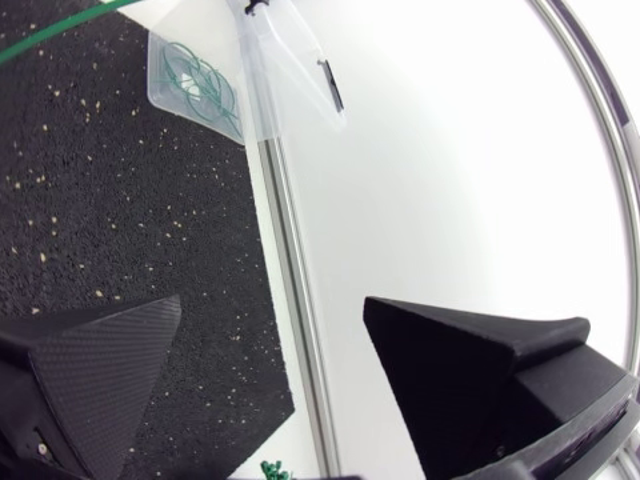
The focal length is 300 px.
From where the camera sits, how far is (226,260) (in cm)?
38.8

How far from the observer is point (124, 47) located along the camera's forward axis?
25.0cm

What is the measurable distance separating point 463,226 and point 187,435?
528 millimetres

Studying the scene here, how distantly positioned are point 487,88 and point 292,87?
424mm

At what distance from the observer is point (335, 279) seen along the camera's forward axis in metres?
0.586

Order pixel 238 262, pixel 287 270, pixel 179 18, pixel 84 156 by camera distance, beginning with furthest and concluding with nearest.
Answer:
pixel 287 270 → pixel 238 262 → pixel 179 18 → pixel 84 156

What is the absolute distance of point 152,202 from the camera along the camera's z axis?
280mm

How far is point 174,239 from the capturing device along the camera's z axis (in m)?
0.302

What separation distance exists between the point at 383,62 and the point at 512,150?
0.320 m

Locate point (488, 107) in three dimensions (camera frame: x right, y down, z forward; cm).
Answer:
(34.3, -25.1, 49.1)

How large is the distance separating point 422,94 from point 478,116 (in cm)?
12.1

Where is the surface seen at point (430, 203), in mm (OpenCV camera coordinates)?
(205, -65, 533)

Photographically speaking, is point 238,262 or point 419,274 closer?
point 238,262

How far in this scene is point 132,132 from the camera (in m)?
0.261

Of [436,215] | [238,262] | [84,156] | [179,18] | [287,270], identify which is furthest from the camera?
[287,270]

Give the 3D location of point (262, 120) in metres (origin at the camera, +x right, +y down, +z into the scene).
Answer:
(-0.082, -0.176, 0.417)

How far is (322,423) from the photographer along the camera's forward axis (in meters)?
0.548

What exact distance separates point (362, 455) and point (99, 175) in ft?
2.321

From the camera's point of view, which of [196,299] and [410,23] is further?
[410,23]

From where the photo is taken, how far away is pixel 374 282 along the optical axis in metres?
0.563

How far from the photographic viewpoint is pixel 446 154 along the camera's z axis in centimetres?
52.3

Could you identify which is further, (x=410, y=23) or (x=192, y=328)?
(x=410, y=23)

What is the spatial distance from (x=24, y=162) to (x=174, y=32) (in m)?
0.245
